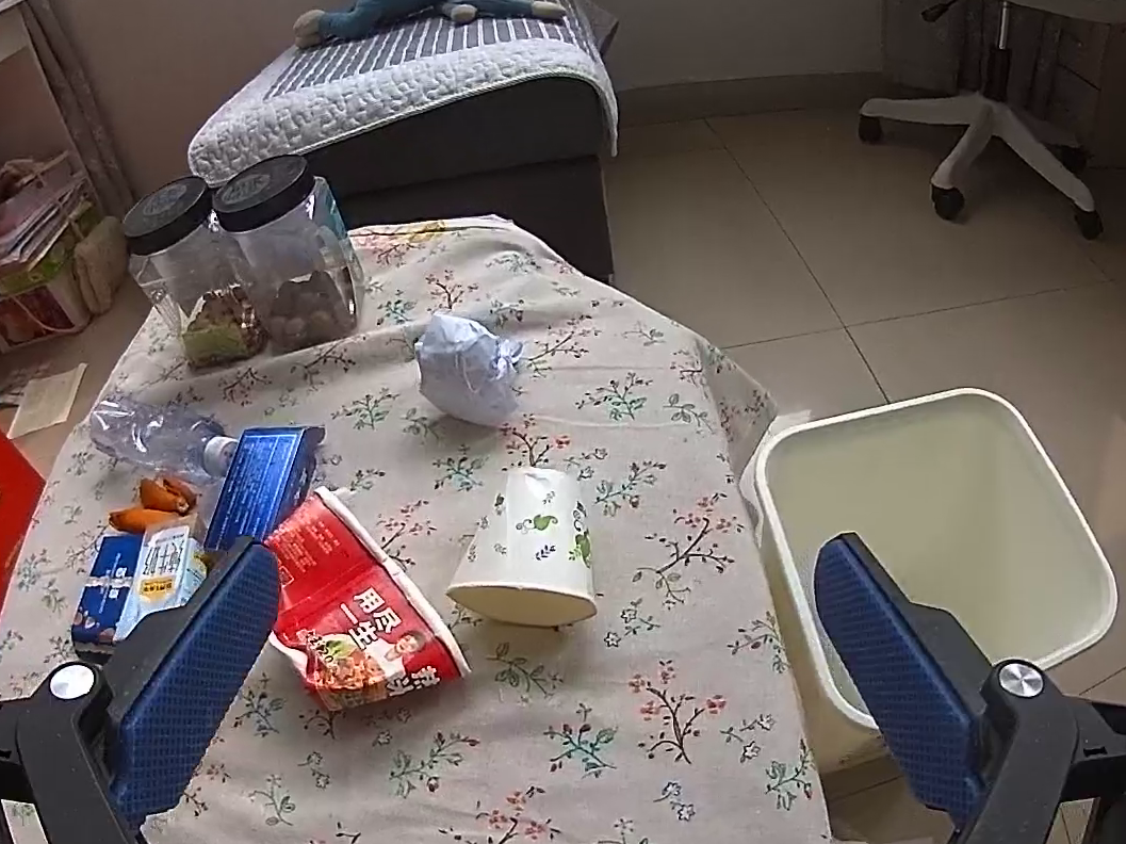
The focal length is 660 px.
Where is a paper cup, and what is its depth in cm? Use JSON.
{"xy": [524, 567], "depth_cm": 33.8}
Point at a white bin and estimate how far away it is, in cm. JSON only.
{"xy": [950, 490], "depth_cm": 45.3}
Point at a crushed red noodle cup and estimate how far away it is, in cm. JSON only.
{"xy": [358, 630], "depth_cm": 33.6}
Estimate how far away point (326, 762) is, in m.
0.309
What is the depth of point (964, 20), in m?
1.100
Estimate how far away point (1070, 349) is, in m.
0.765
